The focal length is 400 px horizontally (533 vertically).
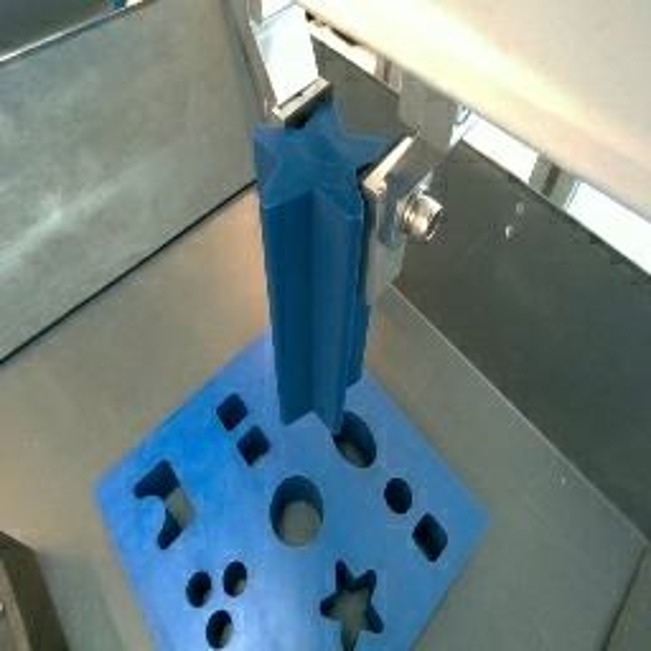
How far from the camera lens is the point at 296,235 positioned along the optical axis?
11.5 cm

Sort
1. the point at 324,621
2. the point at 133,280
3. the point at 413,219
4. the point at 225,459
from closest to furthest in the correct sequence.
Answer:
the point at 413,219
the point at 324,621
the point at 225,459
the point at 133,280

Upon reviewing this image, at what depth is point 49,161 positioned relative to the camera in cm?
44.7

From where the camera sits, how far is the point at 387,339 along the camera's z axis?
45.3cm

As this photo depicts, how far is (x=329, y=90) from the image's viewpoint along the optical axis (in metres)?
0.130

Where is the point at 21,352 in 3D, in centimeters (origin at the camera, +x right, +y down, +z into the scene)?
(-33.4, 2.3, 44.2)

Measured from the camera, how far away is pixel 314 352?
5.85 inches

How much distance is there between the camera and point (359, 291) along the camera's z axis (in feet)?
0.424

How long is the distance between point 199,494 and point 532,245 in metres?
0.331

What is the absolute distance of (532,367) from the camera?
1.275 feet

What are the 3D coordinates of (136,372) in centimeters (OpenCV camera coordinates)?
(-19.9, 3.9, 43.1)

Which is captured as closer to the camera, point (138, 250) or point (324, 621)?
point (324, 621)

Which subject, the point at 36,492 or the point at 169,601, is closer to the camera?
the point at 169,601

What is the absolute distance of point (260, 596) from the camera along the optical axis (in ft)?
0.945

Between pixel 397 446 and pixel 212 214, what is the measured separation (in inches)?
13.89

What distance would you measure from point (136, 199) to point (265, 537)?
35.9 cm

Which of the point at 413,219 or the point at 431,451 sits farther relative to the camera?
the point at 431,451

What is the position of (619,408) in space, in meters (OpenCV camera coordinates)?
(0.261, 0.054, 0.340)

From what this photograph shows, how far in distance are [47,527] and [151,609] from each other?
0.478 ft

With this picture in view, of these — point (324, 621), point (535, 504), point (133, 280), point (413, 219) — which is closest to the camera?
point (413, 219)

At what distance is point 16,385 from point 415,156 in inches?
18.87

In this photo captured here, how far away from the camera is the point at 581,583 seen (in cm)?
34.0

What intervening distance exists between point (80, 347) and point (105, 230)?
4.36 inches
